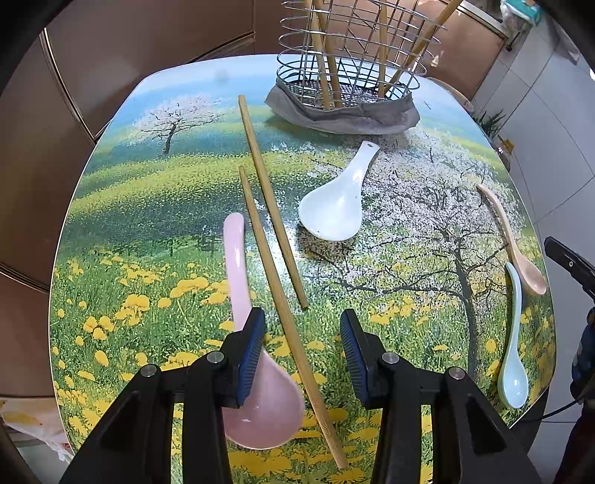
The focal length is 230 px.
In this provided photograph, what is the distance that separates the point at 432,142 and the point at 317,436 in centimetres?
34.1

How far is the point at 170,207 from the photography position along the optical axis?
0.577 feet

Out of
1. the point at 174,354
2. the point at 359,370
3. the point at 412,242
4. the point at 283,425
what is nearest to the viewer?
the point at 359,370

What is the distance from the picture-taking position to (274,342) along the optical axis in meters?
0.148

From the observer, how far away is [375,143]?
0.224m

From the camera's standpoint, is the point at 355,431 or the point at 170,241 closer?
the point at 355,431

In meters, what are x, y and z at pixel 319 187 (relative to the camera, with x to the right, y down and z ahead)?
(0.015, -0.054, 0.179)

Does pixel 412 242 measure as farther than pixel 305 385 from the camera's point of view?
Yes

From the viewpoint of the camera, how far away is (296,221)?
0.592ft

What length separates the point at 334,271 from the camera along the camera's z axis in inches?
6.64

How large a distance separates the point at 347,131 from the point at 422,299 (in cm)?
17.1

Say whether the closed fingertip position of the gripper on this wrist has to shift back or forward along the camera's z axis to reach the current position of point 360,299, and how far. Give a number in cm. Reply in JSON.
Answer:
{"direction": "forward", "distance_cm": 3.2}

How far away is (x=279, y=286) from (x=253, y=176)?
10.2 centimetres

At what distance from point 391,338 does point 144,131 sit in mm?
349

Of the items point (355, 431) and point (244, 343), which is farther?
point (355, 431)

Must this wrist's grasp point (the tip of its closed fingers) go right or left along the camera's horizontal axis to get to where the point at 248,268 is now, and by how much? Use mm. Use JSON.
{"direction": "left", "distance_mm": 38}

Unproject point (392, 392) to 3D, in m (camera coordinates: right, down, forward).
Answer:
(0.030, 0.045, 0.061)

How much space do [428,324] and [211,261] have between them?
0.178 metres

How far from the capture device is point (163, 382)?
0.215ft

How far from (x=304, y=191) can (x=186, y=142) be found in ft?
0.472

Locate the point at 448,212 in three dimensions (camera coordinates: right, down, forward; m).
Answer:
(0.153, -0.045, 0.201)

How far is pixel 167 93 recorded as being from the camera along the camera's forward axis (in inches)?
9.61

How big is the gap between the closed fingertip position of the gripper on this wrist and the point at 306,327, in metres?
0.027

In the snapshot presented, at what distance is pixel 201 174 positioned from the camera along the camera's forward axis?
0.624ft

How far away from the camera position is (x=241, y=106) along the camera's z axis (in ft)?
0.741

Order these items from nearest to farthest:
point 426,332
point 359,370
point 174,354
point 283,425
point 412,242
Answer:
point 359,370 → point 283,425 → point 174,354 → point 426,332 → point 412,242

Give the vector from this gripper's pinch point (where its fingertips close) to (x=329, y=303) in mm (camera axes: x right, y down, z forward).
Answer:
(20, 0, 29)
